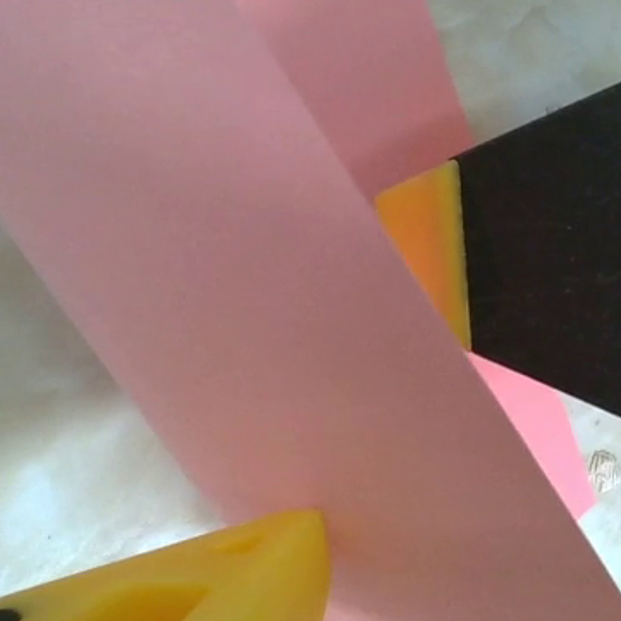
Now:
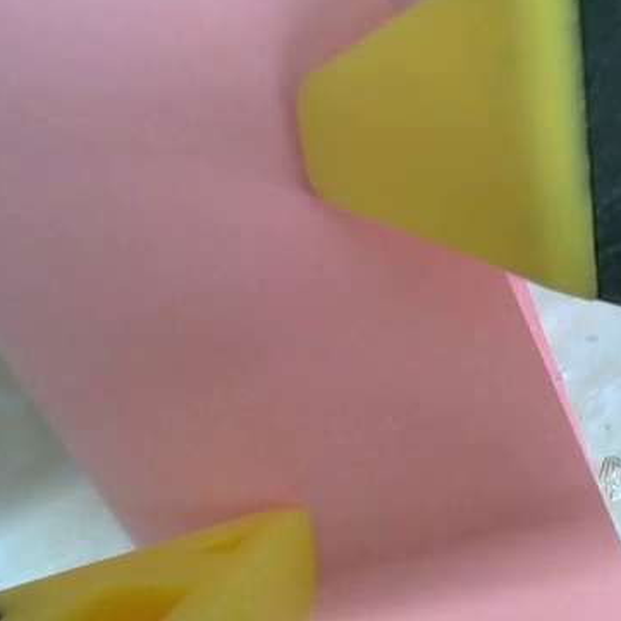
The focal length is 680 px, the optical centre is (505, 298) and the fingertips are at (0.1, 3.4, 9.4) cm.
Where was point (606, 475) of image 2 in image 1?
[595, 468]
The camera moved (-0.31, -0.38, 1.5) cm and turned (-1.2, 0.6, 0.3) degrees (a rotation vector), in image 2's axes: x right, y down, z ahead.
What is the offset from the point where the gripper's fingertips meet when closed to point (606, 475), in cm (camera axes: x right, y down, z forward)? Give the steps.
Match in image 1: (595, 468)
Lens distortion: small
With the camera's turn undone = (595, 468) rotated by (1.2, -0.6, -0.3) degrees = (588, 452)
Parallax in y = 452 - 475 = -23 px
Pixels from centre = 452 - 298 = 154 px
Depth = (focal length * move down - pixels from centre * move ahead) / parallax = (680 * (-0.38) - 154 * 1.5) / (-23) = (-258.4 - 231) / (-23) = -489.4 / (-23) = 21.3 cm
Right of the camera = (x - centre x) * depth / focal length = (606 - 505) * 21.3 / 680 = 3.2 cm
Down from the camera = (y - centre y) * depth / focal length = (475 - 298) * 21.3 / 680 = 5.5 cm
Offset = (right, down, depth) - fingertips = (3.2, 5.5, 21.3) - (0.1, 3.4, 9.4) = (3.1, 2.1, 11.9) cm
Is that point where the fingertips would close? no
